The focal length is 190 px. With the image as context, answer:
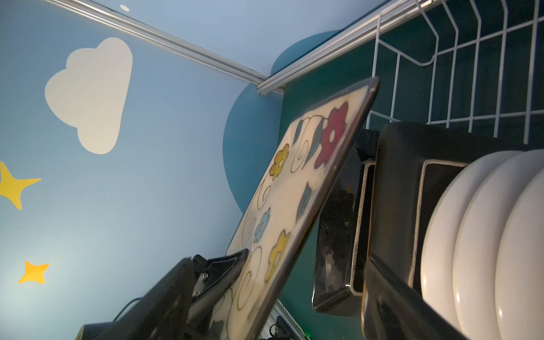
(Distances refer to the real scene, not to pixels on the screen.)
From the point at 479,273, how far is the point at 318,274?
14.1cm

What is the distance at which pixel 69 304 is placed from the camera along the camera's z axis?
566 mm

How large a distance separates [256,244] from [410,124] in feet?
0.613

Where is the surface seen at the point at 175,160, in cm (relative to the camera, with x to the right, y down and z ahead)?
(-32.4, -3.3, 65.5)

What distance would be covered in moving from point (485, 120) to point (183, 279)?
402 millimetres

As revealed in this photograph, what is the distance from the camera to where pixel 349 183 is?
227 mm

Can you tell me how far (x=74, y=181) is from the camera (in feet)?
1.767

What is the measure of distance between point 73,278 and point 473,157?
34.57 inches

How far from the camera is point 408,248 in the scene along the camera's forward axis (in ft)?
0.588

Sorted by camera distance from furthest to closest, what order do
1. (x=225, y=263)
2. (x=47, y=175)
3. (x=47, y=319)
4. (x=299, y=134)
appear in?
(x=47, y=319)
(x=47, y=175)
(x=225, y=263)
(x=299, y=134)

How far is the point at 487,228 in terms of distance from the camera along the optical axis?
146mm

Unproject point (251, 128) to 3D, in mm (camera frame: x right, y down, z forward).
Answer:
(-82, -162, 779)

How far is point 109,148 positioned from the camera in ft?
1.860

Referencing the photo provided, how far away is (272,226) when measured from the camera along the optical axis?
0.167m

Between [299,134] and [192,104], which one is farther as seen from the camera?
[192,104]

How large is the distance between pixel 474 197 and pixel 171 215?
2.377ft

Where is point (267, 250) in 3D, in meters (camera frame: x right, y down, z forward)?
(-0.003, 0.057, 0.152)

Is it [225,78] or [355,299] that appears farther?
[225,78]

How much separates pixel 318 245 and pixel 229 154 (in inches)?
22.51

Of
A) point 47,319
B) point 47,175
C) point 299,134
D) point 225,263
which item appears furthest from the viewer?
point 47,319

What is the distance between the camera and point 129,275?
626mm

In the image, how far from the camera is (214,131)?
710mm

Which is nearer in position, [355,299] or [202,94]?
[355,299]
